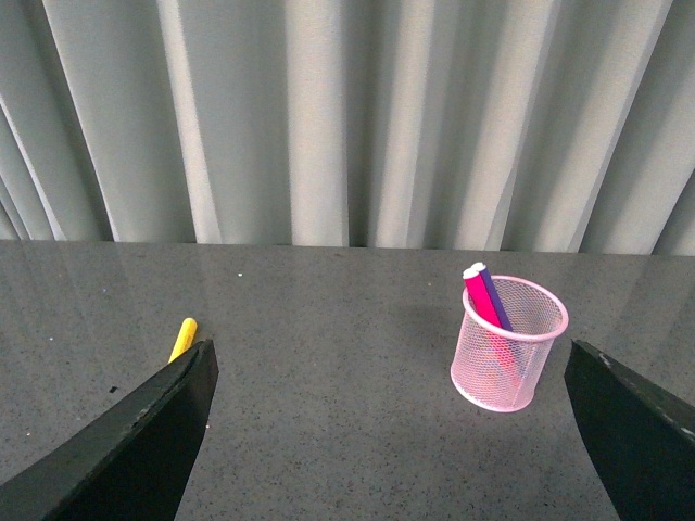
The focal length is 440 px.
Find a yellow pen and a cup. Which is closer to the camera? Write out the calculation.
Yellow pen: pixel (182, 340), depth: about 45.6 cm
Cup: pixel (509, 343), depth: about 35.4 cm
Comparison: 35.4 < 45.6
Closer to the camera: cup
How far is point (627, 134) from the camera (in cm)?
60.0
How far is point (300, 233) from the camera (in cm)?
65.8
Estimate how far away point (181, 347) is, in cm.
44.7
